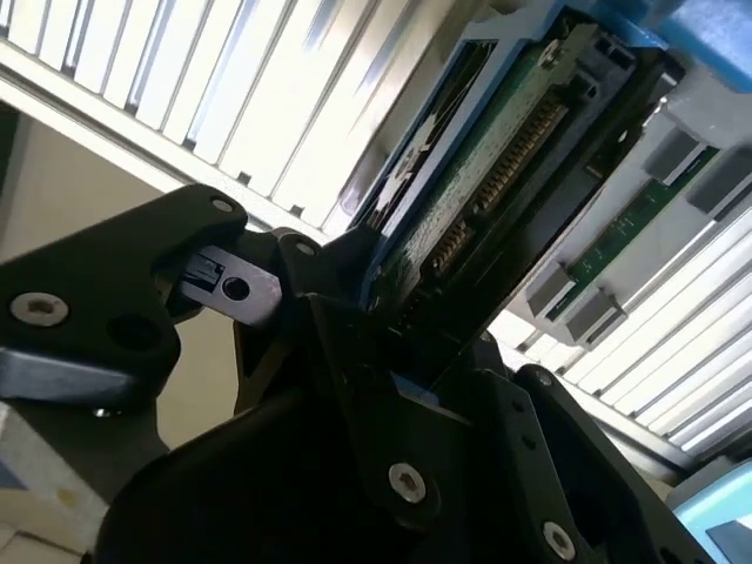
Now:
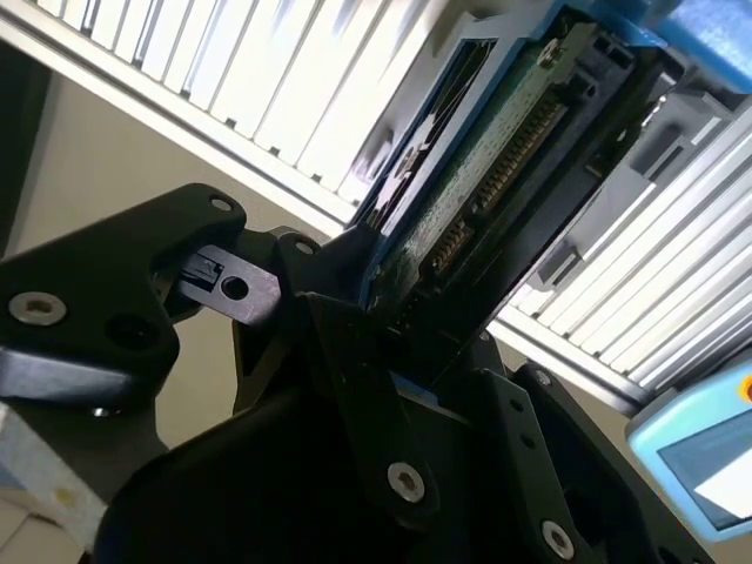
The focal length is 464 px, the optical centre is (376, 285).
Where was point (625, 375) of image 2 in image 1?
[666, 438]
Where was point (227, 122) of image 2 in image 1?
[185, 144]
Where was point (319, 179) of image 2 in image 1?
[299, 212]
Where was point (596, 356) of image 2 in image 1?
[631, 417]
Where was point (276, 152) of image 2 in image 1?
[246, 179]
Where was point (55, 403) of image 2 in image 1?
on the gripper
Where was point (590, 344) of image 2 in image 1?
[625, 404]
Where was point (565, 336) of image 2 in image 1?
[596, 395]
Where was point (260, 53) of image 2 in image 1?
[222, 59]
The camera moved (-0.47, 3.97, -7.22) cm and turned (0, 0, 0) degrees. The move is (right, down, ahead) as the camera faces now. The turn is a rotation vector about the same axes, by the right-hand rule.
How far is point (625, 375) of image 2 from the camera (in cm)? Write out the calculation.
Match in image 1: (666, 438)
Lens distortion: small
With the camera's turn undone = (666, 438) rotated by (0, 0, 0) degrees = (666, 438)
Shift in y = 438 - 375 = 63 px
Pixels from centre = 438 - 285 = 153 px
Depth = (focal length * move down - pixels from centre * move ahead) / shift = (464 * 3.97 - 153 * (-7.22)) / 63 = (1842.08 - (-1104.66)) / 63 = 2946.74 / 63 = 46.8 cm
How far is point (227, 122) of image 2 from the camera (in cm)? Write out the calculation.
Match in image 1: (185, 144)
Lens distortion: small
With the camera's turn undone = (185, 144) rotated by (0, 0, 0) degrees = (185, 144)
Shift in x = 185 - 227 = -42 px
Pixels from centre = 185 - 376 = -191 px
Depth = (focal length * move right - pixels from centre * move ahead) / shift = (464 * (-0.47) - (-191) * (-7.22)) / (-42) = (-218.08 - 1379.02) / (-42) = -1597.1 / (-42) = 38.0 cm
